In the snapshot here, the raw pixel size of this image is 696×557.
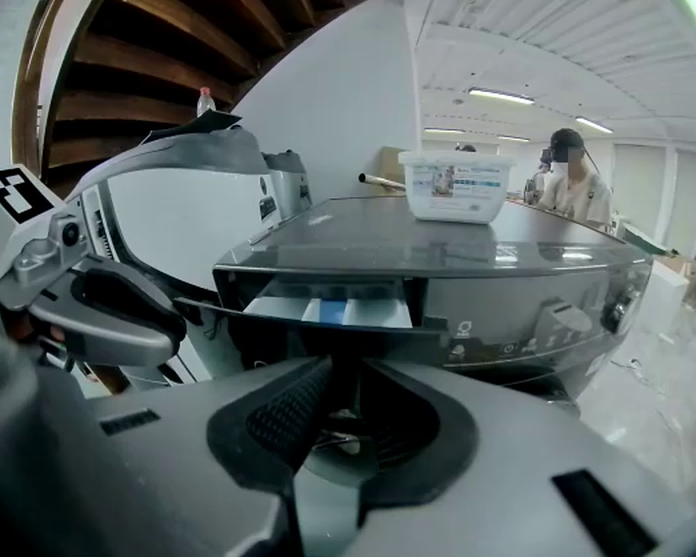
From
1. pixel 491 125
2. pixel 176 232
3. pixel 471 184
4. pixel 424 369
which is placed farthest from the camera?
pixel 491 125

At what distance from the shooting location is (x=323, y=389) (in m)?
0.103

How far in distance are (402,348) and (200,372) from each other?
22.13 inches

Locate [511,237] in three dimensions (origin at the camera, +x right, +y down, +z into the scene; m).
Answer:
(0.189, -0.044, 0.191)

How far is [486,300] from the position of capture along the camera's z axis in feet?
0.457

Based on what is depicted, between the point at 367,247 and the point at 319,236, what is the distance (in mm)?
76

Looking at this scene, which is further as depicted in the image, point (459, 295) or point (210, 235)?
point (210, 235)

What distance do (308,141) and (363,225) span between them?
1394 mm

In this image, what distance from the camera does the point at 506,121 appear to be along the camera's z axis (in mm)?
2809

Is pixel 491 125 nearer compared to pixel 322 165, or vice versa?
pixel 322 165

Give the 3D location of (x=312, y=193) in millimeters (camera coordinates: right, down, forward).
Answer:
(-276, -652, 1457)

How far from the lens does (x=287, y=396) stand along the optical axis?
3.00 inches

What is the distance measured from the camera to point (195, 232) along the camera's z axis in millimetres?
341

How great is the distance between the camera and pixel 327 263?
0.166 meters

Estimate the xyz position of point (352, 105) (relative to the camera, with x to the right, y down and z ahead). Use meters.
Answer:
(0.030, -1.217, 1.129)

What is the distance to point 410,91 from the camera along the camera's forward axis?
1055 mm

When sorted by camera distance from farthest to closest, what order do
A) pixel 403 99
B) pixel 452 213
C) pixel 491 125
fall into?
pixel 491 125, pixel 403 99, pixel 452 213

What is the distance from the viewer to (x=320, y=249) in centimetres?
19.6

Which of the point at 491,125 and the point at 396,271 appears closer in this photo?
the point at 396,271

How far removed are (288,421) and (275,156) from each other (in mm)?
1163

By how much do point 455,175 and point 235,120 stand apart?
2.009 feet

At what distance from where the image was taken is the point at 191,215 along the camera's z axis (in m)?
0.325

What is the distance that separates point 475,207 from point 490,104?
442.7cm
